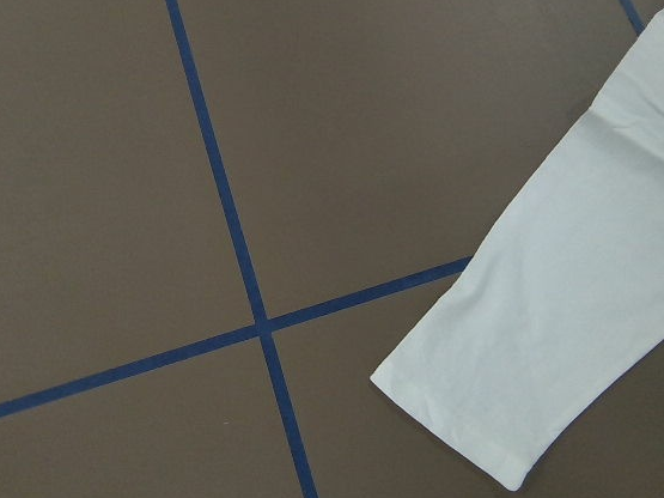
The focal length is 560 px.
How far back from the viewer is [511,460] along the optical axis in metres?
0.411

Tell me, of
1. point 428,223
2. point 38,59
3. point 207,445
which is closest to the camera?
point 207,445

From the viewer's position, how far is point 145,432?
0.419 metres

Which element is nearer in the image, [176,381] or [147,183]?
[176,381]

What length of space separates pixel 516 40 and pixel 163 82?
31.6 cm

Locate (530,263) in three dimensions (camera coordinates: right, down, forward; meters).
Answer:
(0.160, 0.012, 0.448)

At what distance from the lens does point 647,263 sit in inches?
17.66

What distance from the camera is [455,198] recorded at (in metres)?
0.461

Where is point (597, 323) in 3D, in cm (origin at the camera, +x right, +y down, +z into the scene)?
(20.9, 5.9, 43.7)

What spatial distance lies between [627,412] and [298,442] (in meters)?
0.251

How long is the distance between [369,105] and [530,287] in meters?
0.203

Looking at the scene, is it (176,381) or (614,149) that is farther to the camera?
(614,149)

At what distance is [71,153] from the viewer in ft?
1.537

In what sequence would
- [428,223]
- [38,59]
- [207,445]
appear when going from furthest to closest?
[38,59] > [428,223] > [207,445]

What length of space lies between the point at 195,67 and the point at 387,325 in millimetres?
278

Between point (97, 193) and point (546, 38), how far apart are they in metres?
0.414

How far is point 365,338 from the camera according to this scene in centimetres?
43.5

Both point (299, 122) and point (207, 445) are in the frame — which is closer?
point (207, 445)

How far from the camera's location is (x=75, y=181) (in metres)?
0.463

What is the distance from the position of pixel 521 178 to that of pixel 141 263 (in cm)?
32.0

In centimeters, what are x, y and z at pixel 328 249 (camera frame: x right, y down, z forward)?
(-0.3, 0.0, 45.1)

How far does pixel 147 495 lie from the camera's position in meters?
0.409

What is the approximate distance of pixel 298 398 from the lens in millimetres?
425
